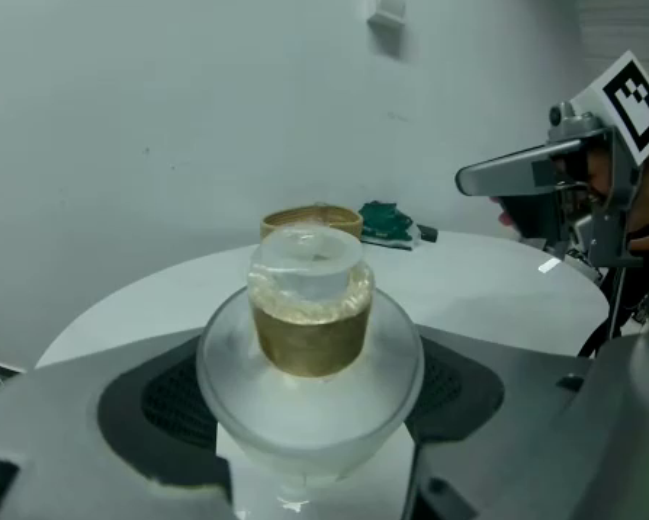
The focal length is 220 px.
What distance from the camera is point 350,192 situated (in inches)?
21.01

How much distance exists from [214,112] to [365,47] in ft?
1.244

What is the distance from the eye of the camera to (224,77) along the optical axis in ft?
1.021

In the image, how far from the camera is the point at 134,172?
336 millimetres

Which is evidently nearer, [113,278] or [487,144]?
[113,278]

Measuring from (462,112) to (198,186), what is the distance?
0.769 metres

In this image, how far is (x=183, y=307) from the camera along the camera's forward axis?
0.992ft

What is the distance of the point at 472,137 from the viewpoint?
57.4cm

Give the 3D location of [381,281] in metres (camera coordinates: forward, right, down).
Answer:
(0.412, 0.106, 0.041)

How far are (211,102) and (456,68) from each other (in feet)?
2.241

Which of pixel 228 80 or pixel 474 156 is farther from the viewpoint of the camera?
pixel 474 156

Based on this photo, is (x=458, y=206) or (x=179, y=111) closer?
(x=179, y=111)

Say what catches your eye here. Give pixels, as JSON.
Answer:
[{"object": "small bottle", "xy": [307, 330]}]

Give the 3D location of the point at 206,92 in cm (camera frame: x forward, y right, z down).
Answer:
(31.5, -23.1, -32.4)

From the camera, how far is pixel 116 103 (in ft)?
0.830

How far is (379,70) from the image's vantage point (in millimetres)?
397

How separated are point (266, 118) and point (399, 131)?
13.43 inches

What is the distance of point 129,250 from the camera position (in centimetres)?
41.0
